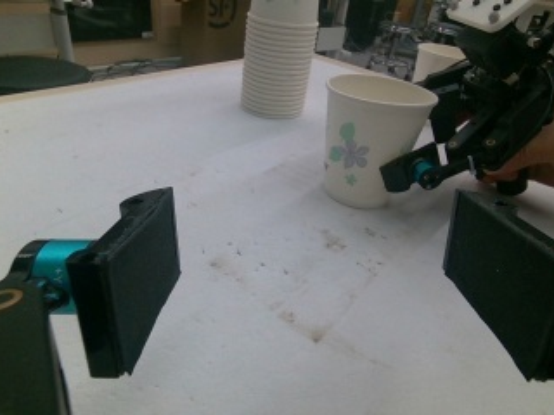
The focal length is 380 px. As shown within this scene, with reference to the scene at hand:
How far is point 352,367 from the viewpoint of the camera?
170 mm

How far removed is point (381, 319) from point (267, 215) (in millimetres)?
102

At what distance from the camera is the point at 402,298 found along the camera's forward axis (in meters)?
0.209

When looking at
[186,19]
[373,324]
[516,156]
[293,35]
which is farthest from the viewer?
[186,19]

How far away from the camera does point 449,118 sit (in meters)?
0.295

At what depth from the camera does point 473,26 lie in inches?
9.41

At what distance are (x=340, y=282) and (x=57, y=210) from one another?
179 mm

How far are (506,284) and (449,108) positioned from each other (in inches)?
9.68

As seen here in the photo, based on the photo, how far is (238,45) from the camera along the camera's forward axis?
103.71 inches

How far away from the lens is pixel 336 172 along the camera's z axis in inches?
10.77

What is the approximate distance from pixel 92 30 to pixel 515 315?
2.912 m

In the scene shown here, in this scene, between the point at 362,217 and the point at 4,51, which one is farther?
the point at 4,51

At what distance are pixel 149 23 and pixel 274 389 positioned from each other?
119.48 inches

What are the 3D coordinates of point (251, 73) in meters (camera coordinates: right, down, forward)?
(-0.026, -0.139, 0.387)

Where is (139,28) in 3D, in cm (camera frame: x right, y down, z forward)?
(-97.4, -126.8, 264.7)

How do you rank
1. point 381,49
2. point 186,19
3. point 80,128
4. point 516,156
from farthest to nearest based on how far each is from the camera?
1. point 381,49
2. point 186,19
3. point 80,128
4. point 516,156

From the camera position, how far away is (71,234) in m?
0.219

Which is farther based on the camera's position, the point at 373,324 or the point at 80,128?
the point at 80,128

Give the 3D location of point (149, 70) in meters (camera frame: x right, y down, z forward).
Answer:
(-0.882, -0.954, 2.599)

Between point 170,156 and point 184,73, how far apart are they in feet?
0.753

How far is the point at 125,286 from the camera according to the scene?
7.2 centimetres

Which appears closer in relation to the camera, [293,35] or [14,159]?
[14,159]

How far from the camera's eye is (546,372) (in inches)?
2.76
